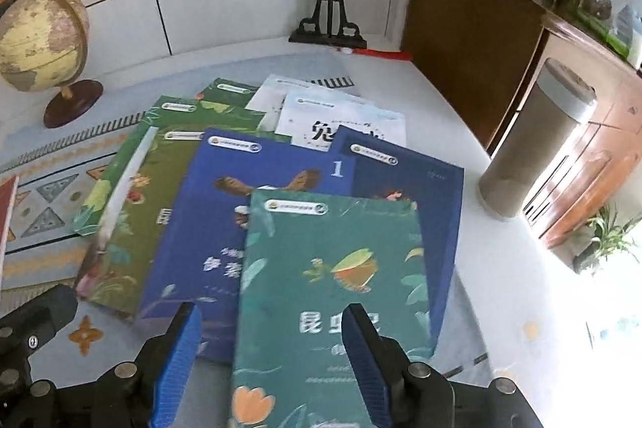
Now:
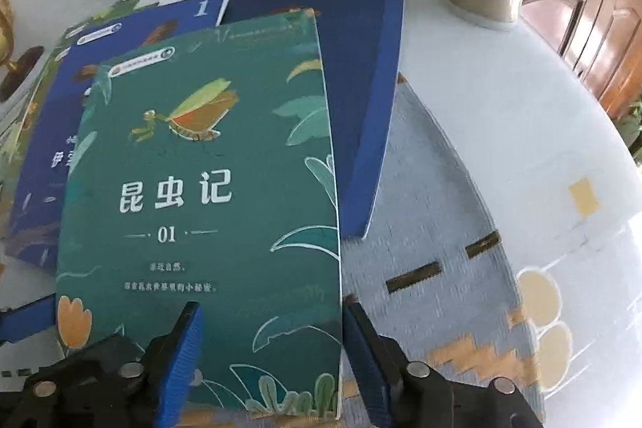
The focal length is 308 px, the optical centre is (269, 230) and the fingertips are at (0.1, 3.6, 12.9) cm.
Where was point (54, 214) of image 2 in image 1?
[214, 314]
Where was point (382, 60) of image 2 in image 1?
[448, 248]
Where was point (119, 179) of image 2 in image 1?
[297, 307]
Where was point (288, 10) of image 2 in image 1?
[395, 192]
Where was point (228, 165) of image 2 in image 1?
[377, 311]
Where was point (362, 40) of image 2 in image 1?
[439, 232]
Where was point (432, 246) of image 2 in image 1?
[460, 358]
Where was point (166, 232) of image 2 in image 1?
[339, 348]
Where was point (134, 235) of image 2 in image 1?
[313, 349]
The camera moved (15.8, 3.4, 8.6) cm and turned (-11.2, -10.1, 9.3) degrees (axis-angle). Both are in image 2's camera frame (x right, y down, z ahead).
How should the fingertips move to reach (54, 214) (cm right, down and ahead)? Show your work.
Same point in image 1: (214, 314)
Lens distortion: too large to triangulate
Depth by eye ~ 17.5 cm
Right of the camera ~ -14.9 cm
Down from the camera ~ -1.1 cm
From the fingertips = (right, down, depth) - fingertips = (-14.9, -1.1, 17.5) - (0.1, 3.6, 12.9) = (-15.0, -4.7, 4.6) cm
Between the fingers? no
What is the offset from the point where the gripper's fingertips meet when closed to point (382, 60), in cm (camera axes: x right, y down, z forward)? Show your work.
Same point in image 1: (448, 248)
Lens distortion: too large to triangulate
Depth by eye ~ 14.7 cm
Right of the camera ~ 6.4 cm
Down from the camera ~ -9.7 cm
From the fingertips = (right, down, depth) - fingertips = (6.4, -9.7, 14.7) - (0.1, 3.6, 12.9) = (6.3, -13.3, 1.8) cm
Between the fingers? no
